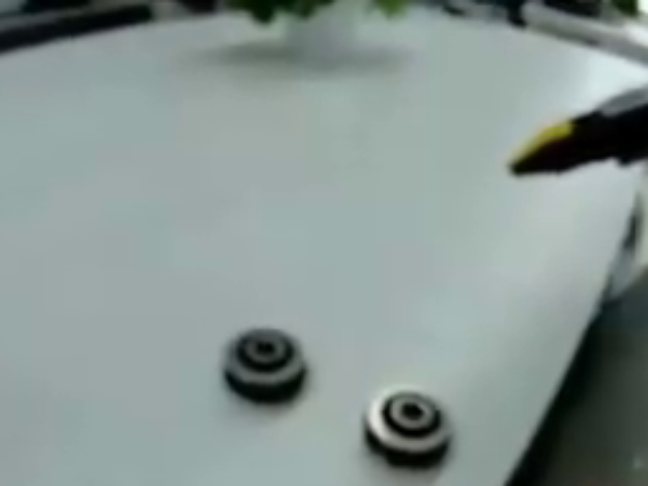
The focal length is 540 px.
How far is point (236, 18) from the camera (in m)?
1.356
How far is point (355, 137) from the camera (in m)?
0.597
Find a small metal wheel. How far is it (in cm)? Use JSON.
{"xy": [264, 368], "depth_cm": 27.0}
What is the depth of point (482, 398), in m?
0.280
